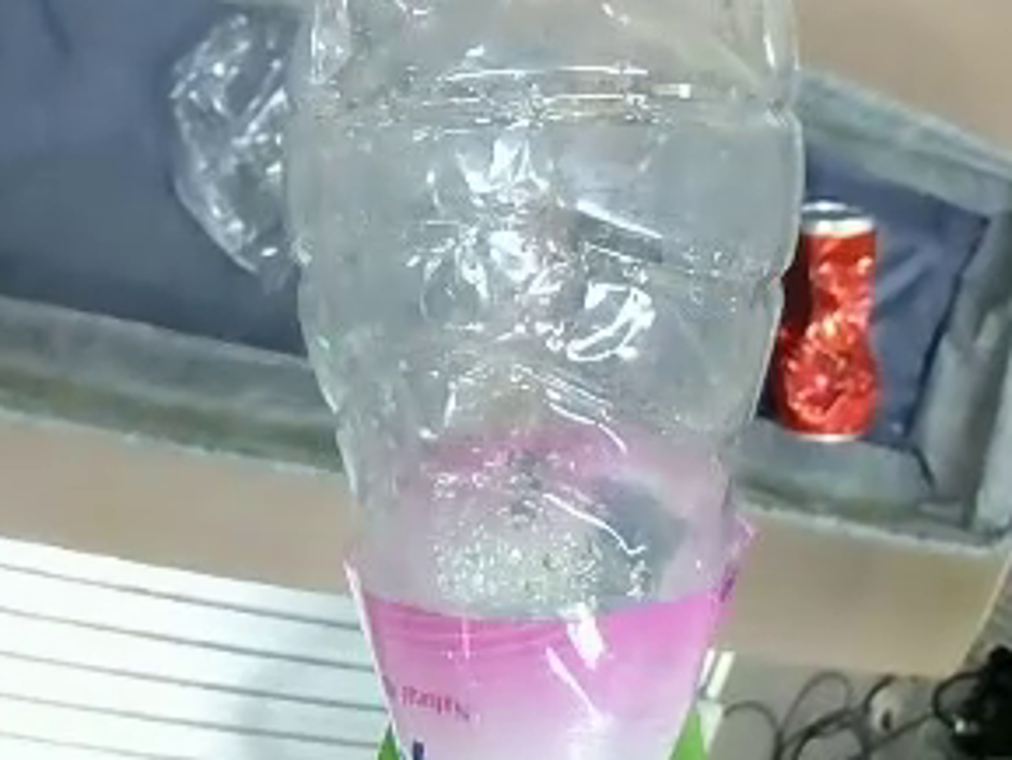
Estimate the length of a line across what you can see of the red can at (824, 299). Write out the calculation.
Real span ~ 13.2 cm
Endpoints: (824, 201), (824, 439)
Span in the image = 439 - 201 = 238 px
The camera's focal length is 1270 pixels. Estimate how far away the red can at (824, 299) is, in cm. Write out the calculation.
Depth = focal length * real span / span in the image = 1270 * 13.2 / 238 = 70.4 cm
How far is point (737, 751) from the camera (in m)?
2.041
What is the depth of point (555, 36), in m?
0.109
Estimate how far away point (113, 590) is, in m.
0.771
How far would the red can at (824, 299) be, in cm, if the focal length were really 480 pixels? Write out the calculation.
Depth = focal length * real span / span in the image = 480 * 13.2 / 238 = 26.6 cm
